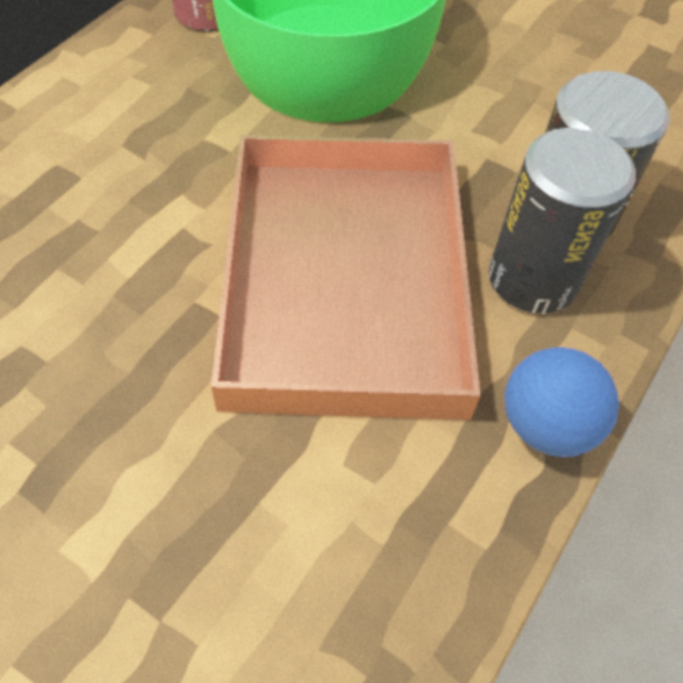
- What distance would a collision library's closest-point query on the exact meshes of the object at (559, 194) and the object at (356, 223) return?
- 2.3 cm
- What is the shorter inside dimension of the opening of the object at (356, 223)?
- 15.9 cm
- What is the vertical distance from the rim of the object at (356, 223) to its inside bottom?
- 3.1 cm
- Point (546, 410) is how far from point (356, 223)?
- 21.7 cm
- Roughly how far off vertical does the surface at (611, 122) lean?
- 90 deg
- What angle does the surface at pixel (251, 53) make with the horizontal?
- 86 deg
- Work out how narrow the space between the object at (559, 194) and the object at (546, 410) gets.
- 5.2 cm
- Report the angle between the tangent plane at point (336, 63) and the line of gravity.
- 2 deg
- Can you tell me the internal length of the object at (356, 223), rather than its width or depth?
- 21.6 cm
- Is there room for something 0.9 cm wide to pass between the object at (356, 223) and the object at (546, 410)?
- yep
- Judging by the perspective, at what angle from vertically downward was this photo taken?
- 32 deg
